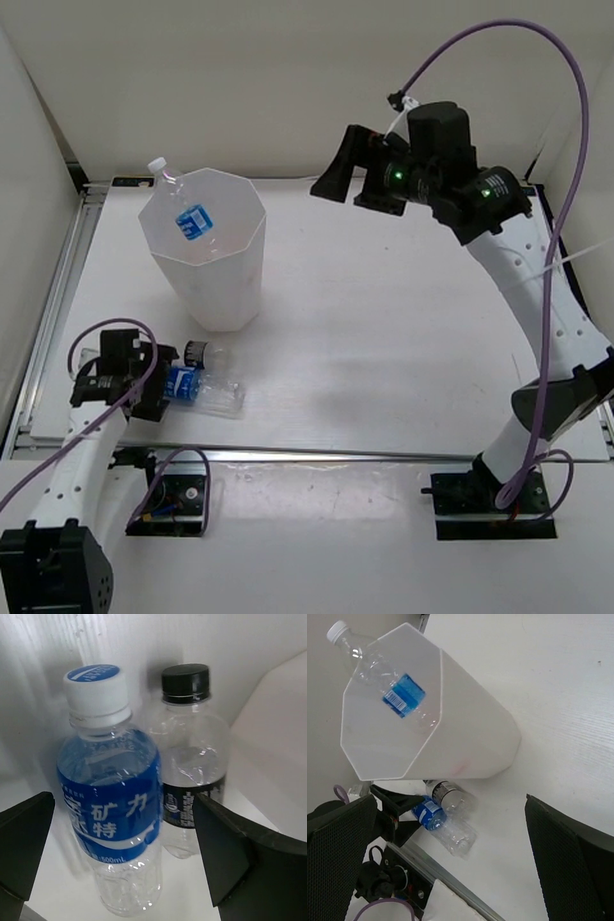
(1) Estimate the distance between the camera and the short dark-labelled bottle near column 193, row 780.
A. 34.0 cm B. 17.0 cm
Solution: B. 17.0 cm
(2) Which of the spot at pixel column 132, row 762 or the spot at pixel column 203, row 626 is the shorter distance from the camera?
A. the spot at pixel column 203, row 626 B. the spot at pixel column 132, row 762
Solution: B. the spot at pixel column 132, row 762
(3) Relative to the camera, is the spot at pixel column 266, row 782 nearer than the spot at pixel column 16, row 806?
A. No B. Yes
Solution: A. No
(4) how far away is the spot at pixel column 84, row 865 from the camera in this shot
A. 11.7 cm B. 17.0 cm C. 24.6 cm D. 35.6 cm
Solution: C. 24.6 cm
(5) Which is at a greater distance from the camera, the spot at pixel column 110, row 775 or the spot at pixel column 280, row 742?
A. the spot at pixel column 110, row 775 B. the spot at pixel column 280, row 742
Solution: B. the spot at pixel column 280, row 742
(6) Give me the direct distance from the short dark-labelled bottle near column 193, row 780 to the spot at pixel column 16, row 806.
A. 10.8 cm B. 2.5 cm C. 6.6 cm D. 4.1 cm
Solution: A. 10.8 cm
